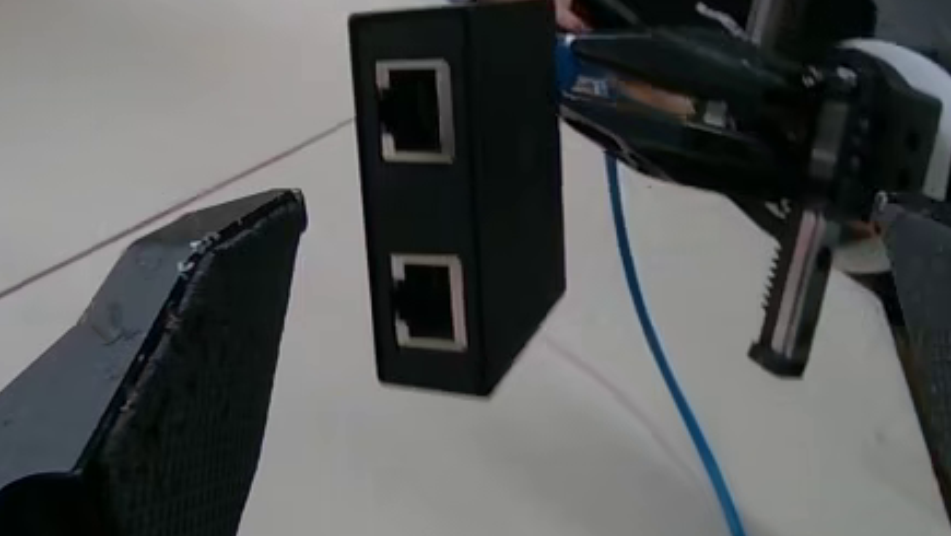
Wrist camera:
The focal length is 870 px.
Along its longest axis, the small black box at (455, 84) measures 56 mm.
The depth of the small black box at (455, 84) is 121 mm.
